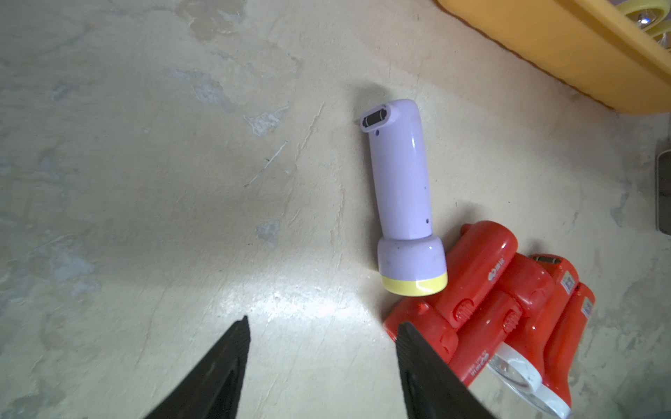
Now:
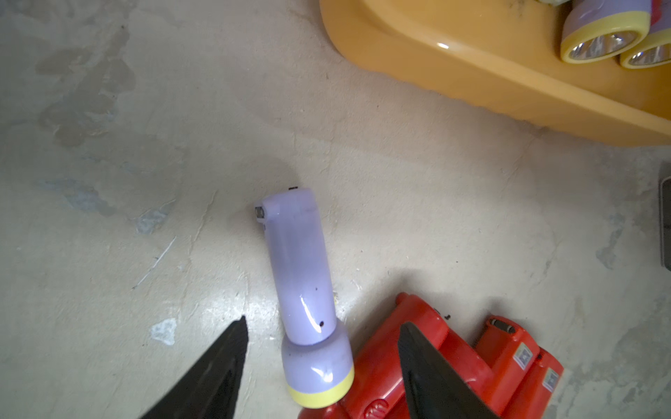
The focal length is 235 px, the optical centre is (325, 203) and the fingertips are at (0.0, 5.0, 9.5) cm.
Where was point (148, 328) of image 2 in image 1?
[254, 228]
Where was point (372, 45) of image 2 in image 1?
out of view
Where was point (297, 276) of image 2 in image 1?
[408, 176]
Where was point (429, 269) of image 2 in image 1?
[487, 205]
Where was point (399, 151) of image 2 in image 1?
[469, 95]
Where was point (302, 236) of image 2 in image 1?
[414, 139]
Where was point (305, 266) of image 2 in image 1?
[415, 167]
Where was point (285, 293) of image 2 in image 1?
[392, 192]
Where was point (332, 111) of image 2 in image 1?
[420, 49]
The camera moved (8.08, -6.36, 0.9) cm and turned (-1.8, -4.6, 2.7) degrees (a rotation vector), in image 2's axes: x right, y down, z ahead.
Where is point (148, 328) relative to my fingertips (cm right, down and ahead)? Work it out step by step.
Same point in image 1: (254, 228)
Lens distortion: small
Corrected for the turn = (254, 228) rotated by (1.8, 4.6, -2.7) degrees = (275, 223)
Shift in x = 275 - 148 = 127 px
Pixels from centre = 275 - 325 = -50 px
Depth = (focal length * move right - pixels from centre * move ahead) / shift = (235 * 8.08 - (-50) * 0.9) / 127 = (1898.8 - (-45)) / 127 = 1943.8 / 127 = 15.3 cm
Right of the camera ~ -11.6 cm
Down from the camera ~ 7.7 cm
From the fingertips = (right, down, depth) - fingertips = (-11.6, 7.7, 15.3) - (0.0, 5.0, 9.5) = (-11.6, 2.7, 5.8) cm
Is that point where the fingertips would close? no
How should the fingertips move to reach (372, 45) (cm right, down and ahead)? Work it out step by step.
Same point in image 1: out of view, so can't triangulate
Depth ~ 12.9 cm
Right of the camera ~ 2.6 cm
Down from the camera ~ -8.1 cm
From the fingertips = (right, down, depth) - fingertips = (2.6, -8.1, 12.9) - (0.0, 5.0, 9.5) = (2.6, -13.1, 3.4) cm
Is that point where the fingertips would close? no
